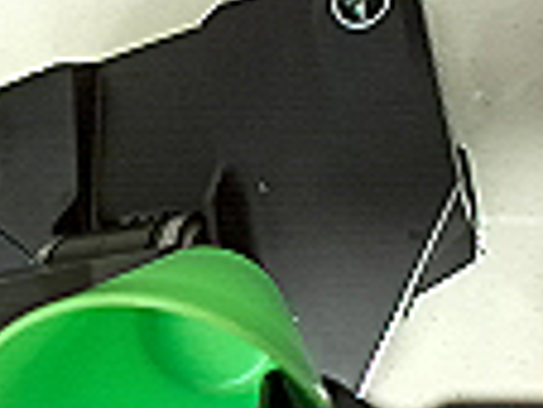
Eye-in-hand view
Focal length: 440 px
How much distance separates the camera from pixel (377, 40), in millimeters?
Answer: 420 mm
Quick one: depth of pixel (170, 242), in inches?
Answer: 15.9 in
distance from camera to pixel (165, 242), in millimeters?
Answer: 403 mm
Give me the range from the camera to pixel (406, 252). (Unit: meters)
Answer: 0.404 m
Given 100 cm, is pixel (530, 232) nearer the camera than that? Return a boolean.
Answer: true
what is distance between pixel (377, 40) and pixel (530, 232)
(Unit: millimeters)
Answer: 321 mm
